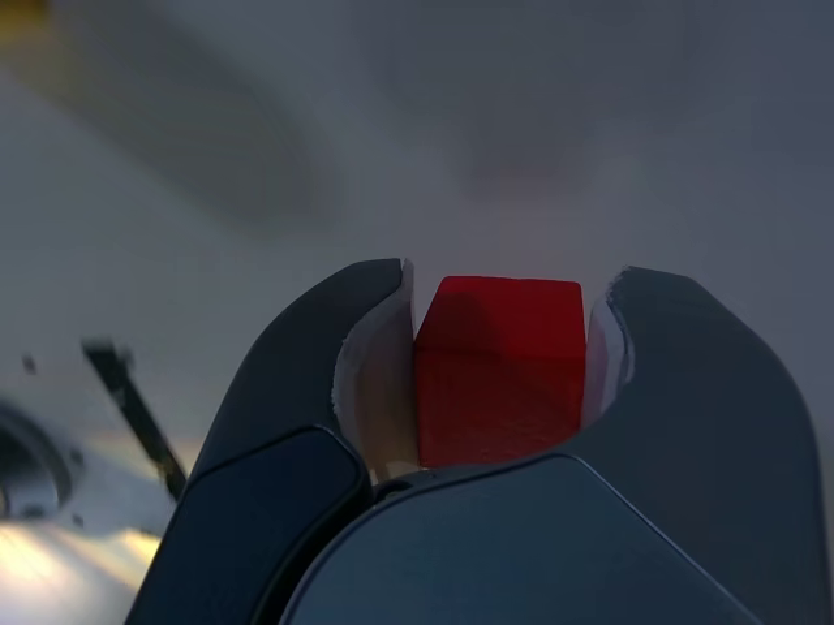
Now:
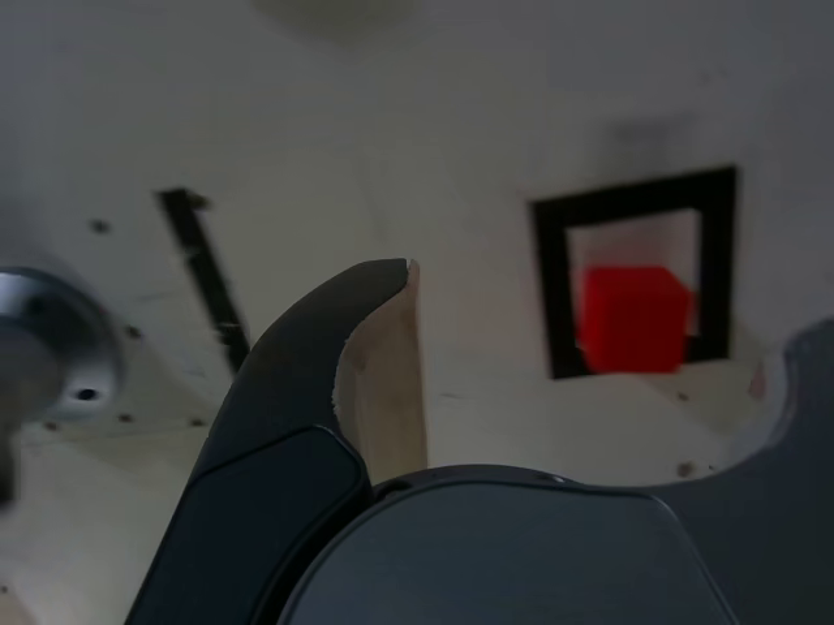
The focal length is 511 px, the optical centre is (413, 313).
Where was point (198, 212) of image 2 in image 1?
[123, 367]
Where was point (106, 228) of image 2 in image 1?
[34, 366]
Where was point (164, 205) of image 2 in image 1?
[89, 358]
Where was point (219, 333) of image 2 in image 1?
[157, 470]
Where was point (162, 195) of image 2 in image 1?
[86, 351]
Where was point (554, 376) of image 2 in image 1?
hidden
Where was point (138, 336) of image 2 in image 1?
[79, 457]
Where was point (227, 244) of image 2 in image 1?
[155, 398]
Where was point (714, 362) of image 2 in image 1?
hidden
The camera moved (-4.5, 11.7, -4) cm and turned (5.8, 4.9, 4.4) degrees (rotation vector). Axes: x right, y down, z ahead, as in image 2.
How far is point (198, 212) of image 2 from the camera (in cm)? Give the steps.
In image 1: (123, 367)
Lens distortion: small
Corrected for the turn = (123, 367) rotated by (-5.8, -4.9, -4.4) degrees = (63, 450)
Parallax in y = 450 - 212 = 238 px
Pixels from centre = 450 - 313 = 137 px
Depth = (focal length * move down - pixels from centre * move ahead) / parallax = (511 * 11.7 - 137 * (-4)) / 238 = (5978.7 - (-548)) / 238 = 6526.7 / 238 = 27.4 cm
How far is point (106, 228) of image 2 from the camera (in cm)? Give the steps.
In image 1: (34, 366)
Lens distortion: small
Corrected for the turn = (34, 366) rotated by (-5.8, -4.9, -4.4) degrees = (-39, 458)
Parallax in y = 458 - 228 = 230 px
Pixels from centre = 458 - 313 = 145 px
Depth = (focal length * move down - pixels from centre * move ahead) / parallax = (511 * 11.7 - 145 * (-4)) / 230 = (5978.7 - (-580)) / 230 = 6558.7 / 230 = 28.5 cm
